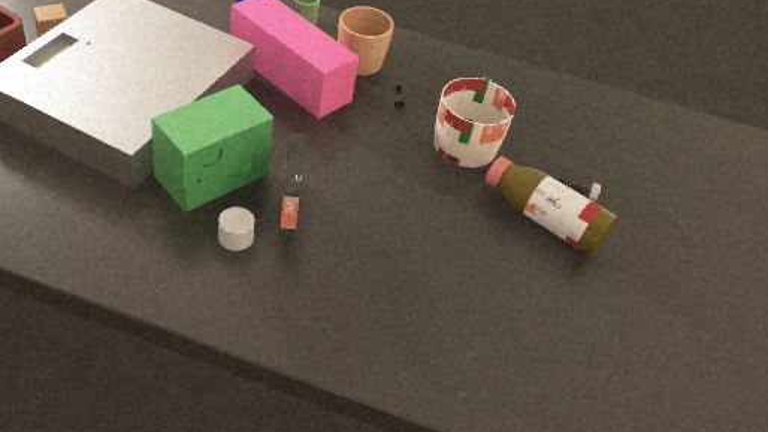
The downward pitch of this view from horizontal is 46°.
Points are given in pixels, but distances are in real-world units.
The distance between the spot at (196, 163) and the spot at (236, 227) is 2.7 inches.
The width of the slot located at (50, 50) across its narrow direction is 0.9 inches.
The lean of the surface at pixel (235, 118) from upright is 90°.
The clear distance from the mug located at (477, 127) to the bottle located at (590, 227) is 0.7 inches.
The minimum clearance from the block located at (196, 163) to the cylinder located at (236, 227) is 1.4 inches.
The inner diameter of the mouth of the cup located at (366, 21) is 2.2 inches.
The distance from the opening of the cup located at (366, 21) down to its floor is 2.0 inches.
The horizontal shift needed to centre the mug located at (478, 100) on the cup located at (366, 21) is 6.7 inches.
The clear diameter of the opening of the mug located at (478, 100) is 2.8 inches.
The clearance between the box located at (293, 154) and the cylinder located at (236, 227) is 0.9 inches.
